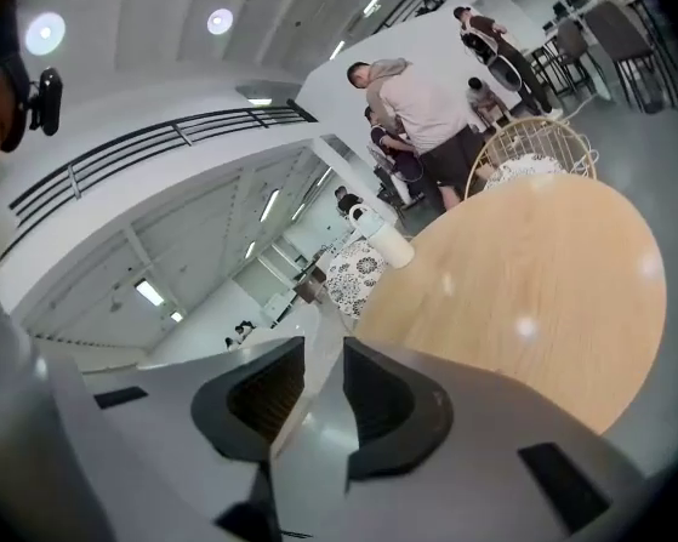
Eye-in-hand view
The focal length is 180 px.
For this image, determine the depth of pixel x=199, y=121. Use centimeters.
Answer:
about 179.8 centimeters
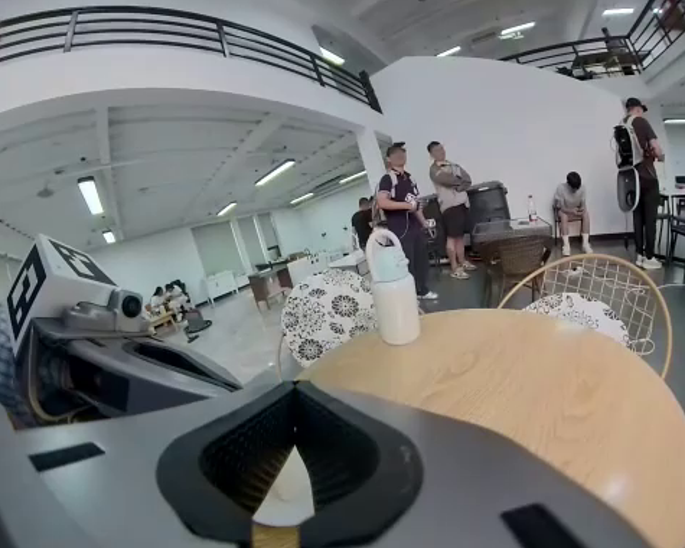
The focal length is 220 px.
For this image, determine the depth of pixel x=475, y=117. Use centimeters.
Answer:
about 277.5 centimeters
